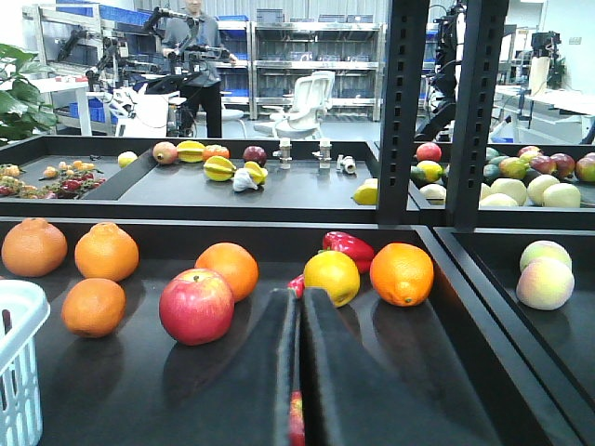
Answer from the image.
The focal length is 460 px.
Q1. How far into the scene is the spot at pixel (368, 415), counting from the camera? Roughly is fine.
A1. approximately 7 cm

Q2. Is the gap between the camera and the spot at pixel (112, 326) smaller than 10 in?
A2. no

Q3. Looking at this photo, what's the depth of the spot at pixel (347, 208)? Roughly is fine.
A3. approximately 94 cm

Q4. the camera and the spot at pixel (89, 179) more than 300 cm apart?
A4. no

